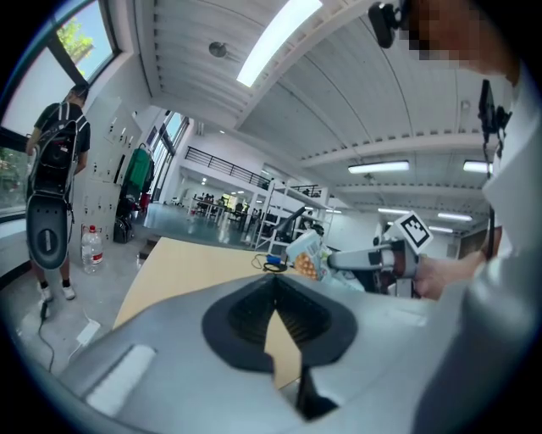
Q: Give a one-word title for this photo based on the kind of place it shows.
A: Workshop
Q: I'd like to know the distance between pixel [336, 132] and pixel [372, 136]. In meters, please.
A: From pixel [336, 132] to pixel [372, 136] it is 0.60 m.
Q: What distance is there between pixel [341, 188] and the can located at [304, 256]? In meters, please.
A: A string stretched from pixel [341, 188] to the can located at [304, 256] would measure 4.57 m.
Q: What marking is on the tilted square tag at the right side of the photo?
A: It has a blocky black-and-white pattern, like a printed visual marker.
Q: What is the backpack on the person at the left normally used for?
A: Carrying things on your back
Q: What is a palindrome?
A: A palindrome is a word or phrase that reads the same forwards and backwards, such as "level".
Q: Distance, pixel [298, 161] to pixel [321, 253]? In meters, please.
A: From pixel [298, 161] to pixel [321, 253] it is 3.37 m.
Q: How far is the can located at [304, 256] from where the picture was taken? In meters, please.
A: The z-distance from the camera to the can located at [304, 256] is 0.18 m.
